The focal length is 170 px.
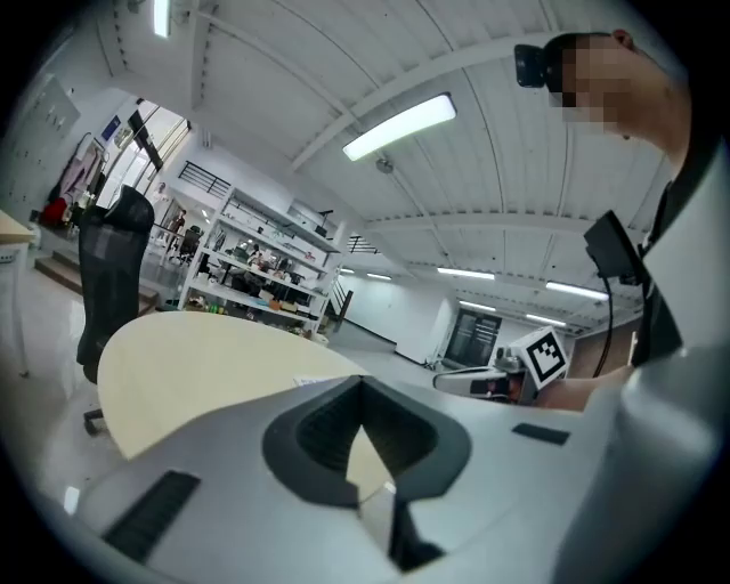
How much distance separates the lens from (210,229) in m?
1.50

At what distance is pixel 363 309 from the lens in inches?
256.47

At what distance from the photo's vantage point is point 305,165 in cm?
240.7

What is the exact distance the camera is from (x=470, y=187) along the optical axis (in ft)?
5.63

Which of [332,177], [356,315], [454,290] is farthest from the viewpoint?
[356,315]

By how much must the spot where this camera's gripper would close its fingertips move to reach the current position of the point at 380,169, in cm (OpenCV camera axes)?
(19.7, -138.3, 149.8)

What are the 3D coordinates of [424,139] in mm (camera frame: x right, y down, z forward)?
(661, -1601, 1379)

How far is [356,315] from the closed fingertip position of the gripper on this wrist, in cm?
661.8

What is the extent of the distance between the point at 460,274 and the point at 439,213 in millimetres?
1424

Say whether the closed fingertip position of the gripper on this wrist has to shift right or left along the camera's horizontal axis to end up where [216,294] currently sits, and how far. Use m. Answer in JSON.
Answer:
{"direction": "left", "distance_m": 1.736}

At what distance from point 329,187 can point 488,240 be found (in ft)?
9.76

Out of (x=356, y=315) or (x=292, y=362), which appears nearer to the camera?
(x=292, y=362)

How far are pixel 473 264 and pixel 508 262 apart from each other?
0.79 meters

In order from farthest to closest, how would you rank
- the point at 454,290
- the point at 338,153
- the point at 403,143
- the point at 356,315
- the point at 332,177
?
the point at 356,315
the point at 454,290
the point at 332,177
the point at 338,153
the point at 403,143

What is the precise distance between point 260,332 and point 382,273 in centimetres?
564.3

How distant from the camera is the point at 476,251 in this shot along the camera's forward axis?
299.8 centimetres

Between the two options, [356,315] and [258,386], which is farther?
[356,315]

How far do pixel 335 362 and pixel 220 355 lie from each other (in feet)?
1.74

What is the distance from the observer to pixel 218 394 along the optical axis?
11.44 inches

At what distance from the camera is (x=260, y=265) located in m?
2.09

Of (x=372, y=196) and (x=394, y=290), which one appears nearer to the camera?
(x=372, y=196)

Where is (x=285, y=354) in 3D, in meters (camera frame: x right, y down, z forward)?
(-0.325, 0.263, 0.684)

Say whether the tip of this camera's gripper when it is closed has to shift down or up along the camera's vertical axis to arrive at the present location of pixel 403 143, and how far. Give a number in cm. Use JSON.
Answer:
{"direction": "up", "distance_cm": 171.9}

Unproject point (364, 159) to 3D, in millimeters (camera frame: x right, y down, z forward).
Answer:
(42, -1781, 1945)

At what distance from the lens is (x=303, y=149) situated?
79.93 inches

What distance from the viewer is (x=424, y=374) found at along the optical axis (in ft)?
14.44

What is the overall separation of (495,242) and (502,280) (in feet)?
4.33
